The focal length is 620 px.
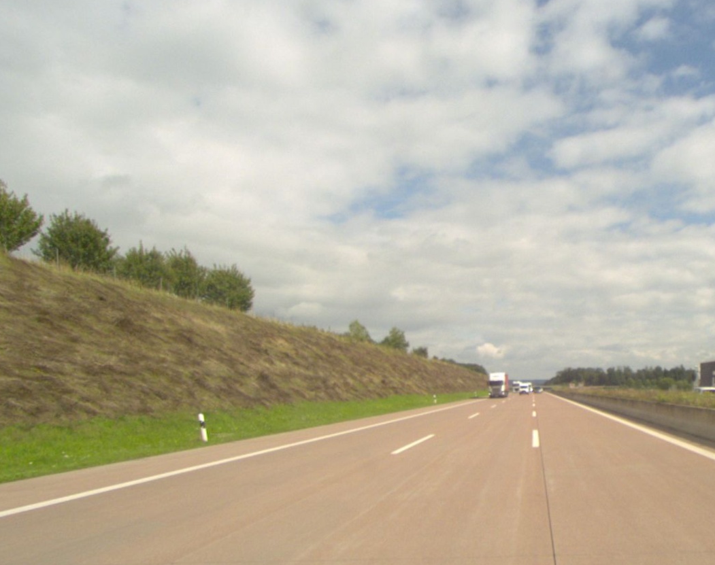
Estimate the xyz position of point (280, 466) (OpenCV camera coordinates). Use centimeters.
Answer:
(-165, 427, 1477)

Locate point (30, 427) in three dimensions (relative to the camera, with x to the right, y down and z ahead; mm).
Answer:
(-9465, 4634, 21496)

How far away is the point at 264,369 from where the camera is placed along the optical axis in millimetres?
45284

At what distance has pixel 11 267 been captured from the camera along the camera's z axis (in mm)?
37183

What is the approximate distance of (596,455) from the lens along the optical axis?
13.1 meters

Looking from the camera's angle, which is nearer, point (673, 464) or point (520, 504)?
point (520, 504)

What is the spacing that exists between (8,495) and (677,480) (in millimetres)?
11906

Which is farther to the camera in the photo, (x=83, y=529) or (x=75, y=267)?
(x=75, y=267)

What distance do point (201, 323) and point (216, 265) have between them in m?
21.4

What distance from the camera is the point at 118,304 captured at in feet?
135

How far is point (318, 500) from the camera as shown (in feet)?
31.6

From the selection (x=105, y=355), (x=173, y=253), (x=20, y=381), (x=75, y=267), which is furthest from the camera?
(x=173, y=253)

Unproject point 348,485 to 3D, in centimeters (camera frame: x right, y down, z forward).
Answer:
(-11, 362, 1107)

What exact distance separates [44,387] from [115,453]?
5.49 m

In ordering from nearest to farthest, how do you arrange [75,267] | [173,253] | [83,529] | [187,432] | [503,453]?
[83,529]
[503,453]
[187,432]
[75,267]
[173,253]

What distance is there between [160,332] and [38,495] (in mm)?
28585

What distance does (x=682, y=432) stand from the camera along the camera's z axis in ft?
55.7

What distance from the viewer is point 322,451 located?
686 inches

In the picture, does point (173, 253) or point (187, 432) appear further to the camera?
point (173, 253)

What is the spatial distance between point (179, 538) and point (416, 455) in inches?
327

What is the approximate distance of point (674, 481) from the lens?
29.4ft

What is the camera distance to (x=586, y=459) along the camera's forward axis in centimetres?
1245

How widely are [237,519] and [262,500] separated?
1.57 meters
